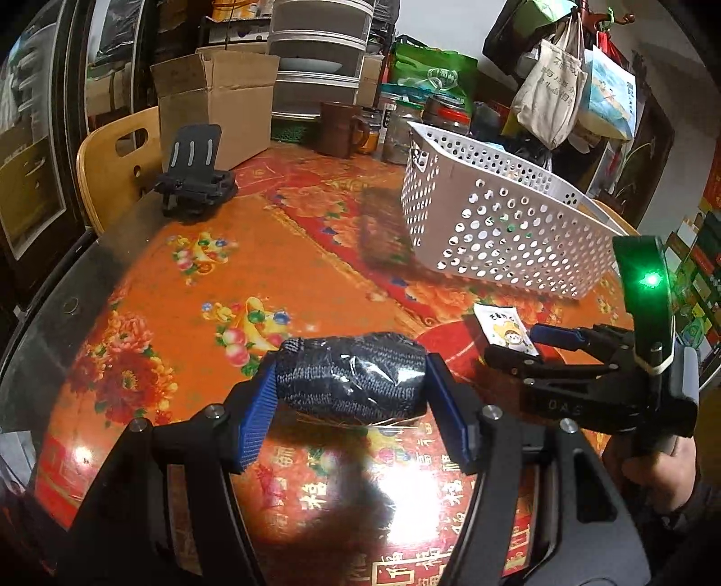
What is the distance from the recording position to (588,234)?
206mm

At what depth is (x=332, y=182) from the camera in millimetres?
416

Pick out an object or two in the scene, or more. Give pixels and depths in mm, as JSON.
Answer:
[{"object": "table", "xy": [189, 316], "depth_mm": 190}]

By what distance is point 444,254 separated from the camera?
0.25 m

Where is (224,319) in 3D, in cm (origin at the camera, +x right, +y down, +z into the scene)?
(-9.8, 2.7, 19.5)

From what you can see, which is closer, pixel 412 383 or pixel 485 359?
pixel 412 383

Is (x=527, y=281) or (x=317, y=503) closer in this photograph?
(x=317, y=503)

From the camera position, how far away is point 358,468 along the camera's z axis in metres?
0.14

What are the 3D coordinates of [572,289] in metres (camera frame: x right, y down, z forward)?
(0.279, 0.007, 0.271)

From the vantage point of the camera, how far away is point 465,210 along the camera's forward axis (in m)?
0.21

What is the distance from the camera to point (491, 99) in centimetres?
103.8

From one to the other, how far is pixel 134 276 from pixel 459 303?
319mm

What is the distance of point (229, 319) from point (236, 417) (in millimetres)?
140

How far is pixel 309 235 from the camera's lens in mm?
295

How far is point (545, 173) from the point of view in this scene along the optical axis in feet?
1.16

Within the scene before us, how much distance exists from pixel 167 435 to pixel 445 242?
9.51 inches

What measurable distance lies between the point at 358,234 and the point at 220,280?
161mm
